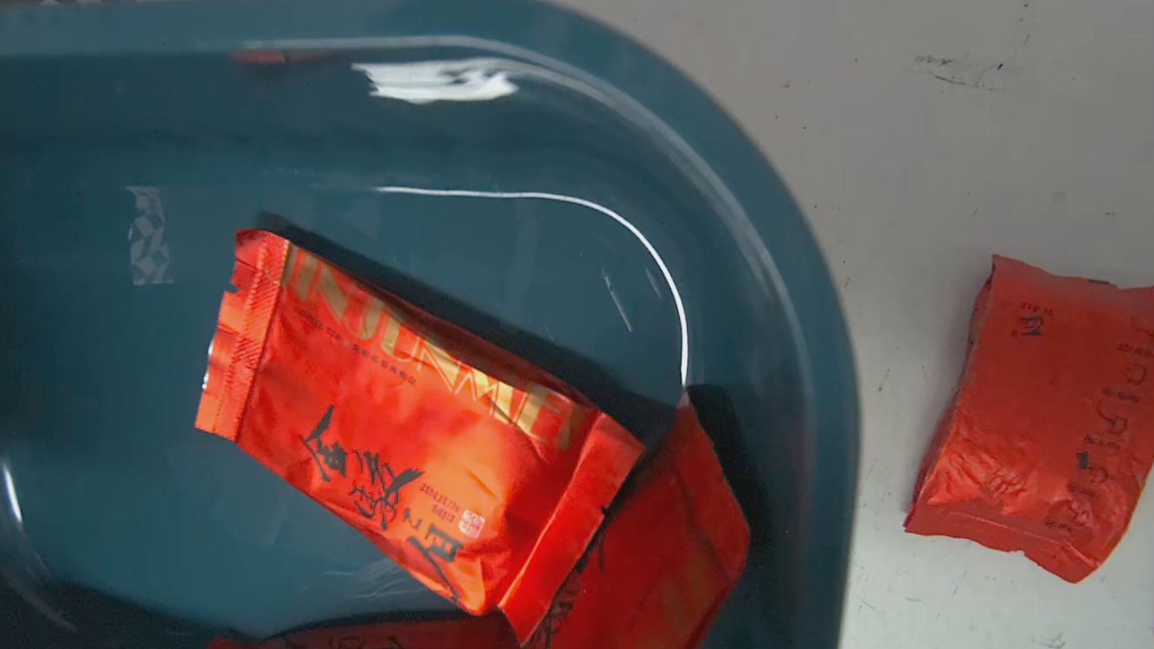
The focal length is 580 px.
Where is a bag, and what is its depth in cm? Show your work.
Position in the image: (1077, 363)
Edge pixels: (1013, 550), (1100, 282)
Apparent size = sqrt((1100 - 1013)**2 + (550 - 282)**2) = 282 px
Real size ~ 8.9 cm
Depth = focal length * real size / apparent size = 580 * 8.9 / 282 = 18.3 cm
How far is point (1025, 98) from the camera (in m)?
0.211
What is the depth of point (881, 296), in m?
0.224
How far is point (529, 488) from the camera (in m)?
0.127
